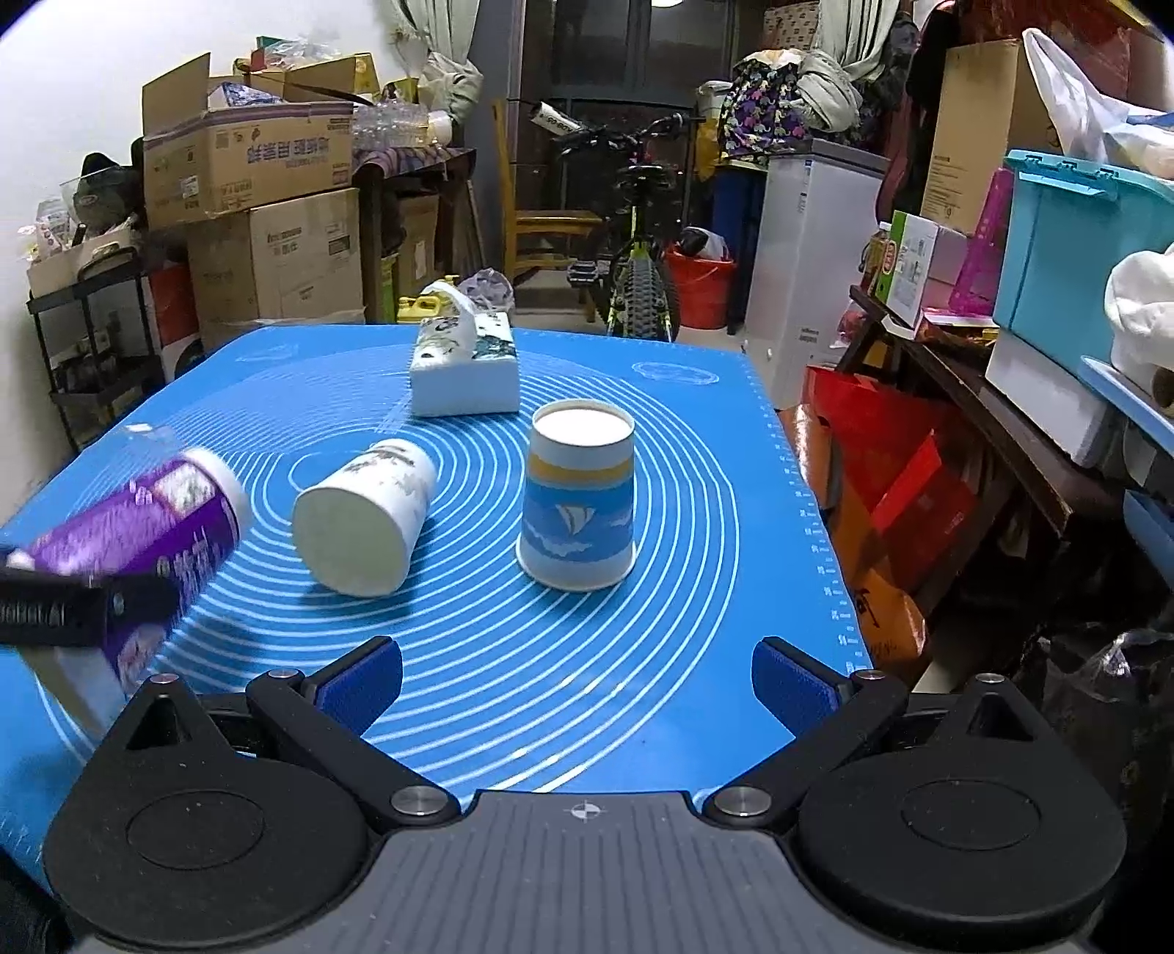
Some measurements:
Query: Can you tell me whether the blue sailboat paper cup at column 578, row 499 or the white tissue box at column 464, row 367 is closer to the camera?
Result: It looks like the blue sailboat paper cup is nearer.
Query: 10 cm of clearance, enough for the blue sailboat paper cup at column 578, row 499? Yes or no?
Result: Yes
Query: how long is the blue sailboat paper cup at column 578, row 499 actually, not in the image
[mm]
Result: It comes to about 101 mm.
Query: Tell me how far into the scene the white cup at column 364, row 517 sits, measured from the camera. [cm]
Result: Approximately 24.9 cm.
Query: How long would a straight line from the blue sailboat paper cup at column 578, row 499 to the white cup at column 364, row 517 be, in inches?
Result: About 4.1 in.
